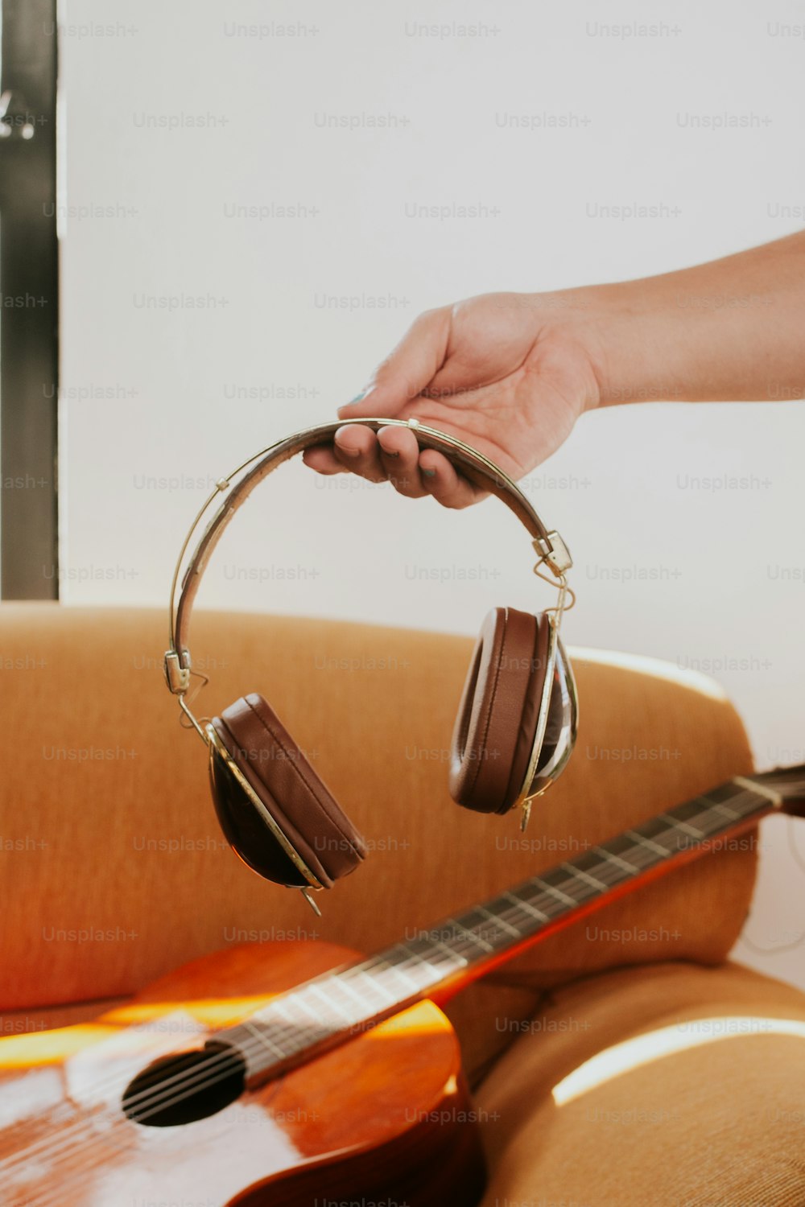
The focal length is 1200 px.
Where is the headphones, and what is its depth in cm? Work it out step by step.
Pixel: (486, 719)
Edges: (215, 792), (570, 589)
Apparent span = √((570 - 215)² + (792 - 589)²) = 409 px
Actual span ≈ 17.7 cm
Depth = focal length · actual span / apparent span = 1200 · 17.7 / 409 = 51.9 cm
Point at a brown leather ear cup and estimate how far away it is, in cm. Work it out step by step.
Pixel: (498, 711)
Edges: (476, 810), (520, 612)
Apparent span = √((520 - 476)² + (810 - 612)²) = 203 px
Actual span ≈ 8.8 cm
Depth = focal length · actual span / apparent span = 1200 · 8.8 / 203 = 52.0 cm
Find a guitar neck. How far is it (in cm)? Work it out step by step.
Pixel: (490, 931)
Edges: (244, 1056), (780, 786)
Apparent span = √((780 - 244)² + (1056 - 786)²) = 600 px
Actual span ≈ 40.8 cm
Depth = focal length · actual span / apparent span = 1200 · 40.8 / 600 = 81.6 cm
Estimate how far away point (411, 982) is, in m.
0.773
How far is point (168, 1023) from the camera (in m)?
0.772
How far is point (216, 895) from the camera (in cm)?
89.9
